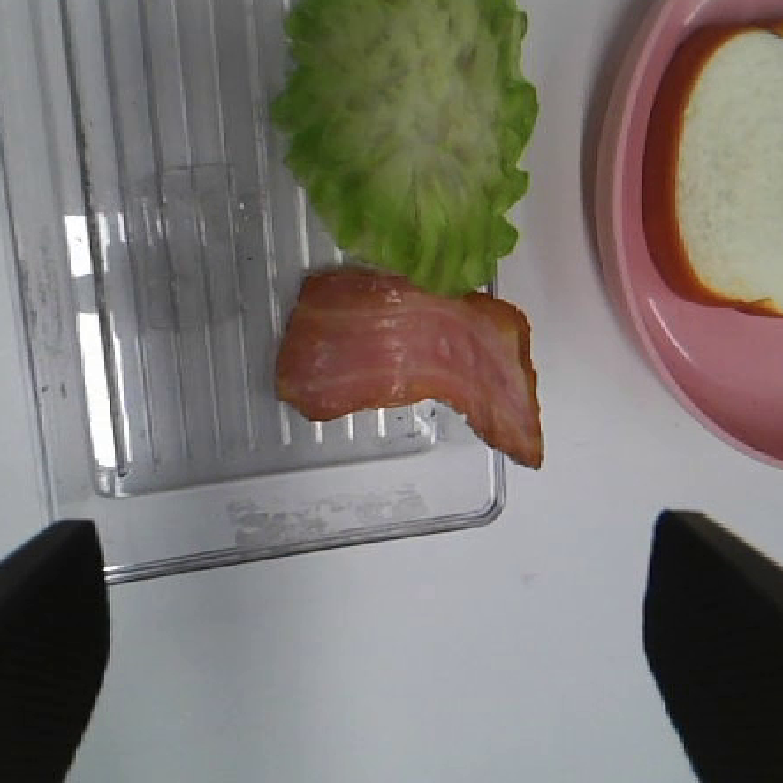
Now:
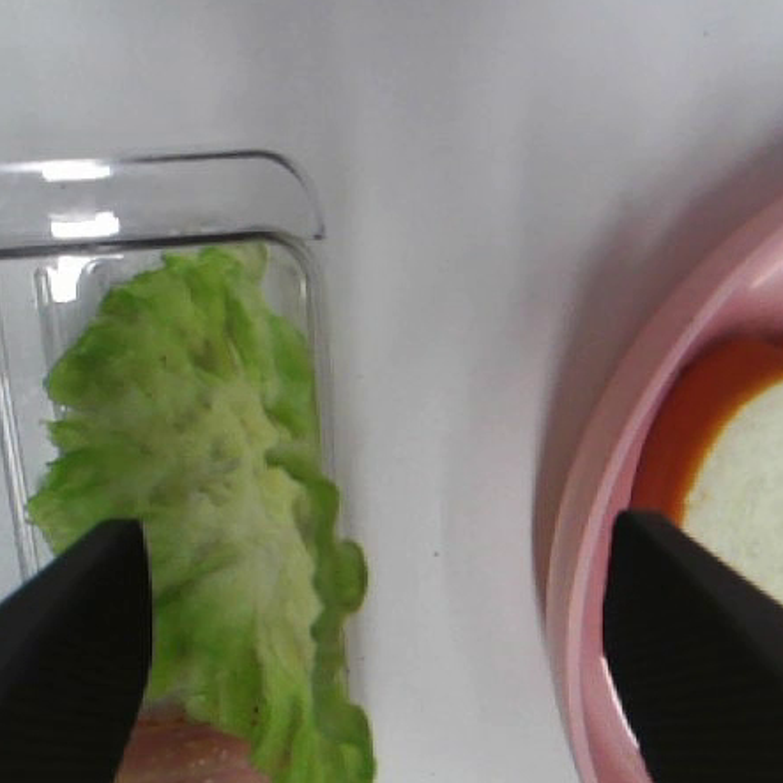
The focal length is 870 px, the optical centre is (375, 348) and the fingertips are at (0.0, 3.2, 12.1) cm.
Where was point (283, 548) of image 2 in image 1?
[440, 125]
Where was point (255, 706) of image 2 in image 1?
[411, 242]
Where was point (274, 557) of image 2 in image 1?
[430, 134]
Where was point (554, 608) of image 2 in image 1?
[601, 204]
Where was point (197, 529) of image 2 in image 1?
[374, 125]
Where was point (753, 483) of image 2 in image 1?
[726, 104]
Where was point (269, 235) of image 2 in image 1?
out of view
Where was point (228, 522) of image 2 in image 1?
[398, 114]
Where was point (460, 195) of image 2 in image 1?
out of view
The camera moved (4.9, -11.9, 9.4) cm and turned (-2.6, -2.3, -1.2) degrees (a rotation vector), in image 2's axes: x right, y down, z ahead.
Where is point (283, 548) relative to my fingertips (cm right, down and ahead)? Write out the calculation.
Match in image 1: (440, 125)
Lens distortion: small
Corrected for the turn = (440, 125) rotated by (2.6, 2.3, 1.2) degrees = (481, 83)
Shift in y = 83 - 548 = -465 px
Pixels from centre = 83 - 348 = -265 px
Depth = (focal length * move down - pixels from centre * move ahead) / shift = (870 * (-11.9) - (-265) * 9.4) / (-465) = (-10353 - (-2491)) / (-465) = -7862 / (-465) = 16.9 cm
Right of the camera = (x - centre x) * depth / focal length = (283 - 375) * 16.9 / 870 = -1.8 cm
Down from the camera = (y - centre y) * depth / focal length = (548 - 348) * 16.9 / 870 = 3.9 cm
Offset = (right, down, depth) - fingertips = (-1.8, 3.9, 16.9) - (0.0, 3.2, 12.1) = (-1.8, 0.7, 4.8) cm
Would the fingertips close on that exact spot? no
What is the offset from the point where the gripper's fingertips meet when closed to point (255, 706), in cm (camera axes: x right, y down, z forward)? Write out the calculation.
Match in image 1: (411, 242)
Lens distortion: small
Corrected for the turn = (411, 242) rotated by (2.6, 2.3, 1.2) degrees = (449, 203)
Shift in y = 203 - 706 = -503 px
Pixels from centre = 203 - 348 = -145 px
Depth = (focal length * move down - pixels from centre * move ahead) / shift = (870 * (-11.9) - (-145) * 9.4) / (-503) = (-10353 - (-1363)) / (-503) = -8990 / (-503) = 17.9 cm
Right of the camera = (x - centre x) * depth / focal length = (255 - 375) * 17.9 / 870 = -2.5 cm
Down from the camera = (y - centre y) * depth / focal length = (706 - 348) * 17.9 / 870 = 7.4 cm
Offset = (right, down, depth) - fingertips = (-2.5, 7.4, 17.9) - (0.0, 3.2, 12.1) = (-2.5, 4.2, 5.8) cm
Would the fingertips close on that exact spot? no
